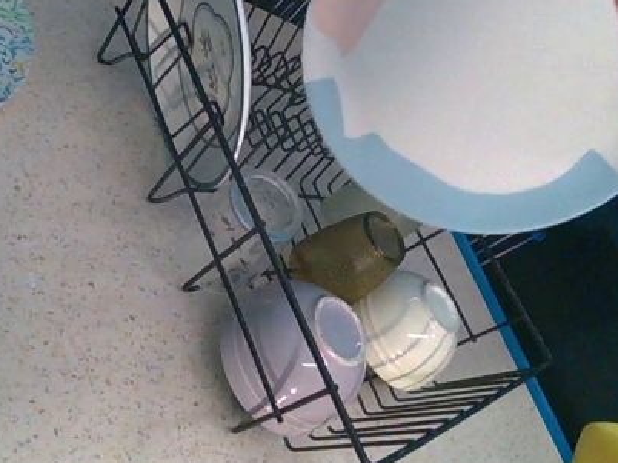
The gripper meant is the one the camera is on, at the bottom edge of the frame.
<question>By how much, and which way, is the plate located at (503, 17) off to the side of the gripper in inches? No need to be exact.</question>
<answer>right: 6 in</answer>
<question>What's the z-distance of the plate located at (503, 17) from the camera in inches? No need to be exact.</question>
<answer>about 15 in</answer>
